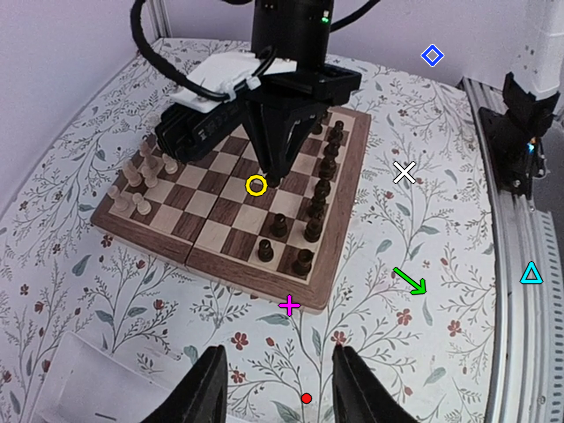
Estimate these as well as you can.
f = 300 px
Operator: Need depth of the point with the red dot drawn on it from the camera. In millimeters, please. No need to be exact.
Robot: 239 mm
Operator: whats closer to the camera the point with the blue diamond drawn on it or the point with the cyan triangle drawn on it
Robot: The point with the cyan triangle drawn on it
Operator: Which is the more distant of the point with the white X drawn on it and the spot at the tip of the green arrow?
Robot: The point with the white X drawn on it
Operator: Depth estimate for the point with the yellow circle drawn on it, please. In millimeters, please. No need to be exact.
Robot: 337 mm
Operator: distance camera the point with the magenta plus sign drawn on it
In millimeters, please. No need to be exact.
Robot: 280 mm
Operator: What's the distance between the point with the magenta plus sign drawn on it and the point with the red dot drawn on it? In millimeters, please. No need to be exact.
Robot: 93 mm
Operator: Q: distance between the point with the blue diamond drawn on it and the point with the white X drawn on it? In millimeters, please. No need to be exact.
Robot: 351 mm
